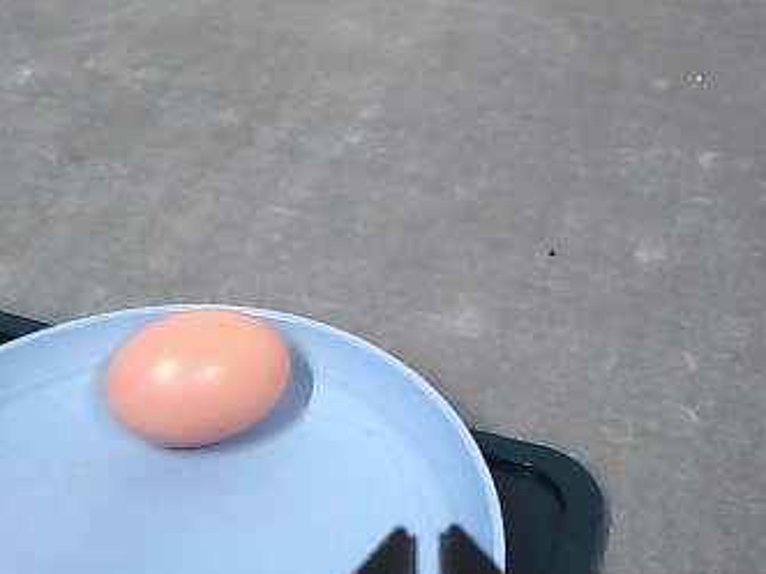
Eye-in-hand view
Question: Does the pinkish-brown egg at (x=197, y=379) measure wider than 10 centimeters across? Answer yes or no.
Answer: no

